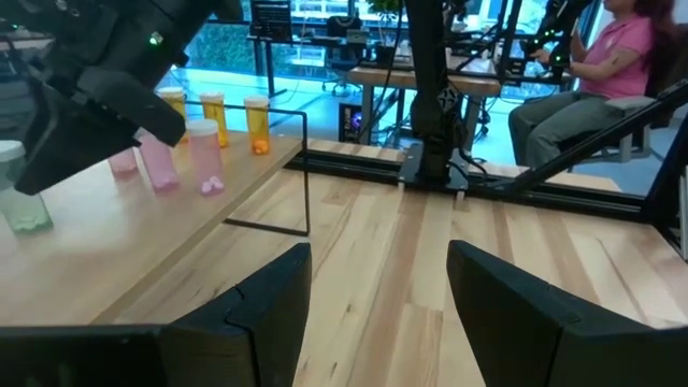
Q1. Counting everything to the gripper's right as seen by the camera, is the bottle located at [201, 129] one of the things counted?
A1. No

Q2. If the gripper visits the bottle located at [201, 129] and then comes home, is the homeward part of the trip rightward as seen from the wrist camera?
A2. Yes

